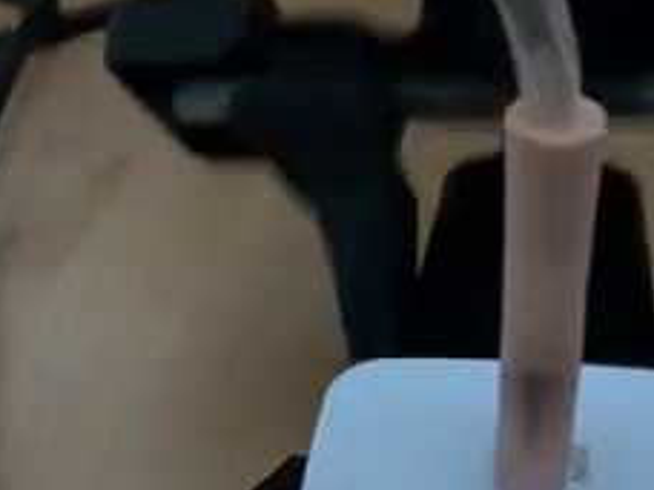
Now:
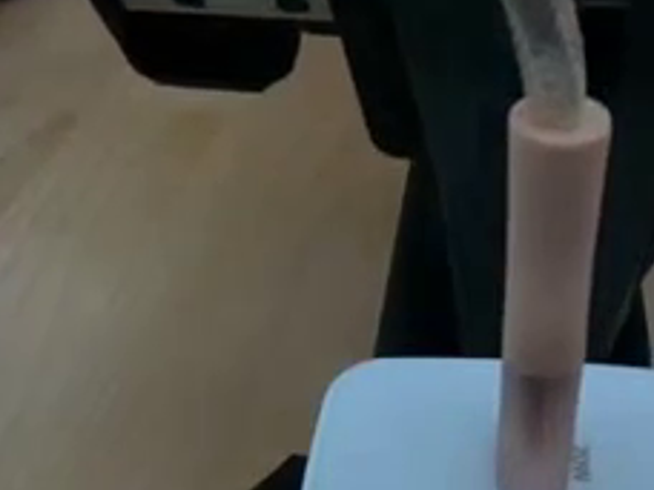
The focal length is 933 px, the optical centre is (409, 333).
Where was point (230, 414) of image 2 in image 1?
[291, 445]
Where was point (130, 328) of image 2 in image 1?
[196, 367]
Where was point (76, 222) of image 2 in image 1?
[138, 266]
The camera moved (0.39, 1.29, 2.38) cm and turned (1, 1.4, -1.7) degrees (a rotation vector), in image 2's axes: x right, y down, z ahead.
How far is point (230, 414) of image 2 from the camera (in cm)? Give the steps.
Same point in image 1: (291, 445)
Lens distortion: small
Without the rotation = (291, 445) rotated by (-1, -1.4, 1.7) degrees = (264, 458)
Shift in y = 458 − 414 = 44 px
Pixels from centre = 458 − 333 = 125 px
Depth = (focal length × move down − pixels from centre × move ahead) / shift = (933 × 1.29 − 125 × 2.38) / 44 = (1203.57 − 297.5) / 44 = 906.07 / 44 = 20.6 cm
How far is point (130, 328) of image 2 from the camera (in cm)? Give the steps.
Same point in image 1: (196, 367)
Lens distortion: small
Without the rotation = (196, 367) rotated by (-1, -1.4, 1.7) degrees = (171, 377)
Shift in y = 377 − 328 = 49 px
Pixels from centre = 377 − 333 = 44 px
Depth = (focal length × move down − pixels from centre × move ahead) / shift = (933 × 1.29 − 44 × 2.38) / 49 = (1203.57 − 104.72) / 49 = 1098.85 / 49 = 22.4 cm
